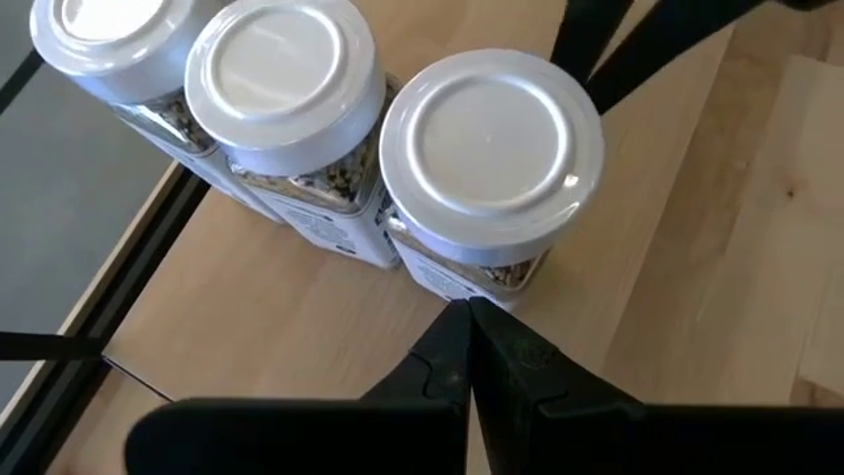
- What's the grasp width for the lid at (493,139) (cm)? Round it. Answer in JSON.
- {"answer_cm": 4}
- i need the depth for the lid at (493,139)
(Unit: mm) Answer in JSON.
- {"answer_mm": 82}
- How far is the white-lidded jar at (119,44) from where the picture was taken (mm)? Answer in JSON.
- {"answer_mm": 98}
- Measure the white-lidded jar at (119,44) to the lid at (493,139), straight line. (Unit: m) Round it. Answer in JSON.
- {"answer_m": 0.09}
